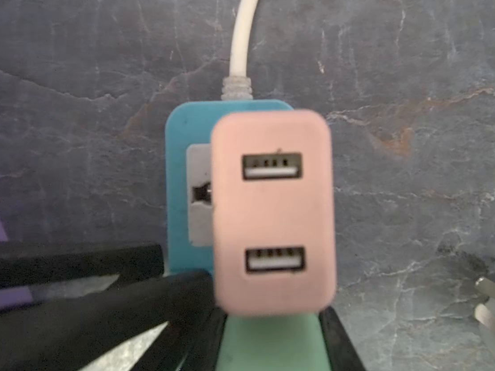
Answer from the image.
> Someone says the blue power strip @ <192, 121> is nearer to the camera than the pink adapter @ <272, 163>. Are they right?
no
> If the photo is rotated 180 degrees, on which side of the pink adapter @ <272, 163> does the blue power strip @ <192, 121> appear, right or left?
right
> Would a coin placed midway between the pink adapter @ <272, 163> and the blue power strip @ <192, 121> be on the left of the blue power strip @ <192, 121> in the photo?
no
